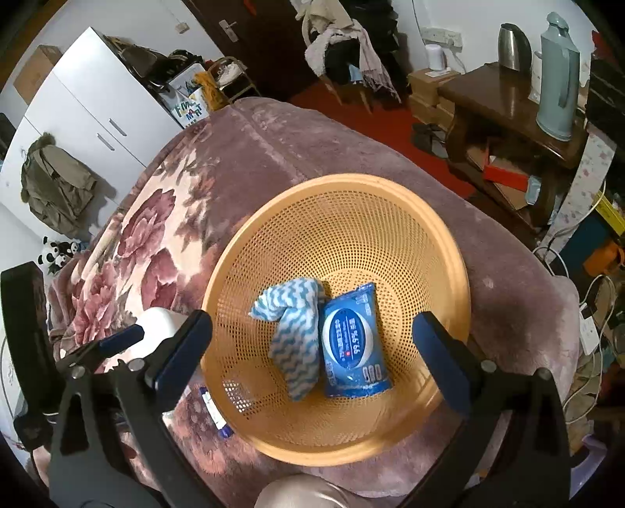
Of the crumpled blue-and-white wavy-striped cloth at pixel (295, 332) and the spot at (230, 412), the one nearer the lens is the spot at (230, 412).
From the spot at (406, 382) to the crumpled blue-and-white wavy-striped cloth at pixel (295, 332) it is 5in.
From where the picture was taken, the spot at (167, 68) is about 45in away.
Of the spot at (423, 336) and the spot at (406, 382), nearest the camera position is the spot at (423, 336).
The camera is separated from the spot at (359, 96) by 54in.
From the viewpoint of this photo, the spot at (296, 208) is 11in away.
